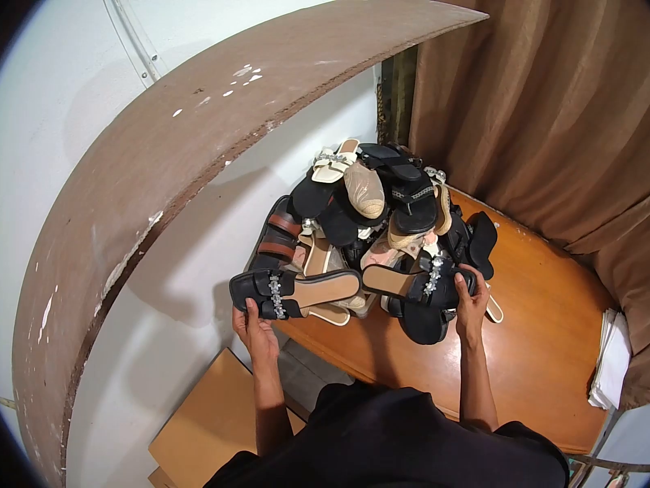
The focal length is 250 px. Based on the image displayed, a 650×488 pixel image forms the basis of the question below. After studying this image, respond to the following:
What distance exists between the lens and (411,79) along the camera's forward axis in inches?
23.80

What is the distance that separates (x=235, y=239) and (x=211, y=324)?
0.310 m

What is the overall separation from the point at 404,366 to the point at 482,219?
1.830 ft

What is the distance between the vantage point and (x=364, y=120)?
769 mm

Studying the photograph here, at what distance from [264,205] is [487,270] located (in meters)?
0.693

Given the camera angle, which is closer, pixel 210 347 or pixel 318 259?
pixel 318 259

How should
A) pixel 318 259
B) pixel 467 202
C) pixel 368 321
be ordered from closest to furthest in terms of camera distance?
pixel 318 259, pixel 368 321, pixel 467 202

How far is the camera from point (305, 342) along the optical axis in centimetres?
75.0

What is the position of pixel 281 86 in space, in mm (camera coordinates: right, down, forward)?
(-29, -97, 131)

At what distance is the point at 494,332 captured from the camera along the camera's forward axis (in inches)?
24.78

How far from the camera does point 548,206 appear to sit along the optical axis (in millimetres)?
596

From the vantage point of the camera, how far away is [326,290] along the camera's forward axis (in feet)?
1.535

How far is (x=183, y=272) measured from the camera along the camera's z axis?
52.1 cm

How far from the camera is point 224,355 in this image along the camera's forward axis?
79.2 cm

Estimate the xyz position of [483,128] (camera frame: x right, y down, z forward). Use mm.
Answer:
(444, -333, 551)

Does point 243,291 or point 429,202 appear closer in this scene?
point 243,291

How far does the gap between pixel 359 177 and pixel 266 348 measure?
0.445 metres

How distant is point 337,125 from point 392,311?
586mm

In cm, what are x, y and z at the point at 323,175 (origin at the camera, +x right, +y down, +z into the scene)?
(-0.6, -18.2, 64.8)

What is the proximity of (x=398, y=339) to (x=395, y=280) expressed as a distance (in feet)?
0.989

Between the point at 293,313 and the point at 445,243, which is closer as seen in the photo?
the point at 293,313

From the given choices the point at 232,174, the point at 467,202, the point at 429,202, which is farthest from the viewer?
the point at 467,202

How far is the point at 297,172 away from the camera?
675 mm
